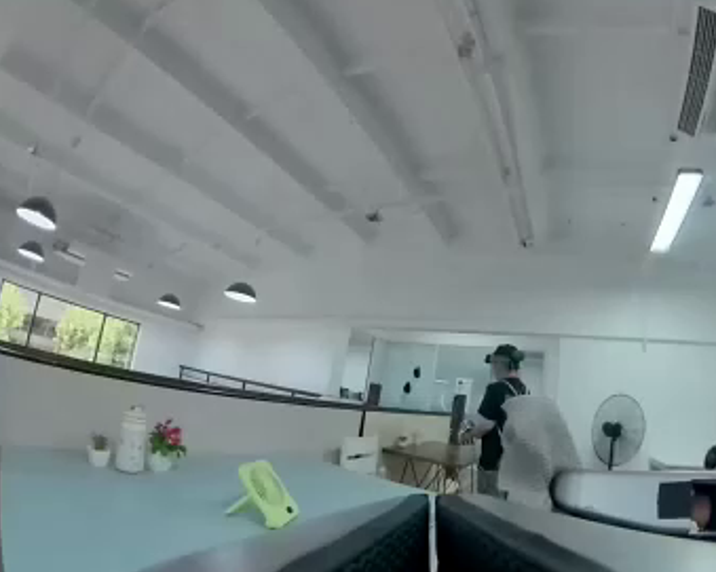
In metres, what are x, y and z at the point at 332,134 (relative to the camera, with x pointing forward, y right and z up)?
(3.421, -0.309, 1.646)

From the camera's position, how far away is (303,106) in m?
3.14

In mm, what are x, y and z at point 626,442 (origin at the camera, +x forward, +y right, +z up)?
(2252, 2708, -1551)

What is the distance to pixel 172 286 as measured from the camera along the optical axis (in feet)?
19.73

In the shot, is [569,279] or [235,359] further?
[235,359]

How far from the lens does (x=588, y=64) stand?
1.75m

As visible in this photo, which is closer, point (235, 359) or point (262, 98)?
point (262, 98)

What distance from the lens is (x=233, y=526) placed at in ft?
1.81

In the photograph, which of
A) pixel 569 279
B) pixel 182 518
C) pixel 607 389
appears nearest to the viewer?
pixel 182 518

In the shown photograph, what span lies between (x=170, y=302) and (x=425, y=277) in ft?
15.28

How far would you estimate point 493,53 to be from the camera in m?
1.98

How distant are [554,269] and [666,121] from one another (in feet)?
7.61

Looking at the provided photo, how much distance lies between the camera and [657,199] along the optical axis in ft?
7.94

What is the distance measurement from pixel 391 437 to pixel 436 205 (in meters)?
3.07

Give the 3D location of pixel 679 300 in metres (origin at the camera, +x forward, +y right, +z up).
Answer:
(2.644, 3.808, -0.020)

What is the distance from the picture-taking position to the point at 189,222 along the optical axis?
513.9 cm

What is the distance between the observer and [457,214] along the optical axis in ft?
13.73

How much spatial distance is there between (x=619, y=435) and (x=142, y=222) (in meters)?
7.26

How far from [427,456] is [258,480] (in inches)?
66.59

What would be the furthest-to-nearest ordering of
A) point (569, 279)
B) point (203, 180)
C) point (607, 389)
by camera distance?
point (203, 180) → point (569, 279) → point (607, 389)

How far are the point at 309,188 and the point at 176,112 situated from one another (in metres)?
1.81

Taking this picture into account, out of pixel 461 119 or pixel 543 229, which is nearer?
pixel 461 119

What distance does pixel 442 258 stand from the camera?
15.560ft
